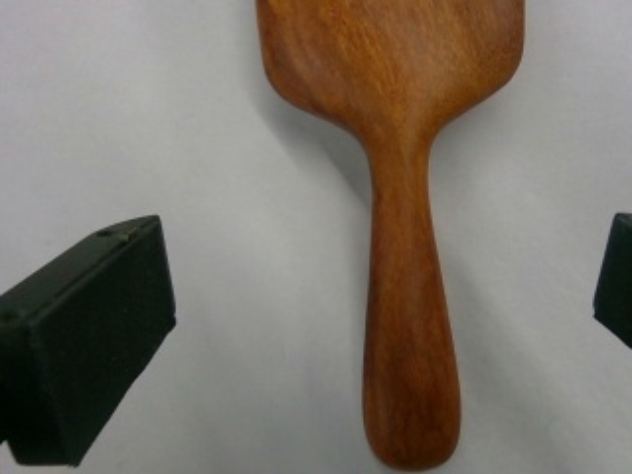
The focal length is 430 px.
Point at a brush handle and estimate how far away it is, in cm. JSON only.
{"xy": [409, 384], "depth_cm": 12.7}
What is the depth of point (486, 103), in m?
0.161
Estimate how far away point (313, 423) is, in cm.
14.5
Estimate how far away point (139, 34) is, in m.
0.169
